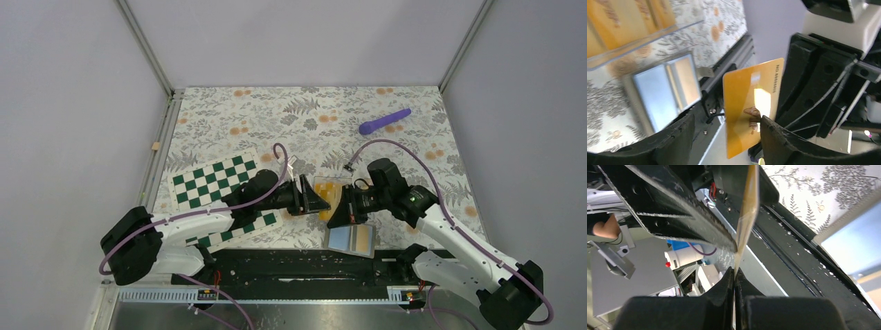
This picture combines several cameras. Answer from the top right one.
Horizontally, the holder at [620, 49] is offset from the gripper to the left.
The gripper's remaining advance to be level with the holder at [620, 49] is 98 millimeters.
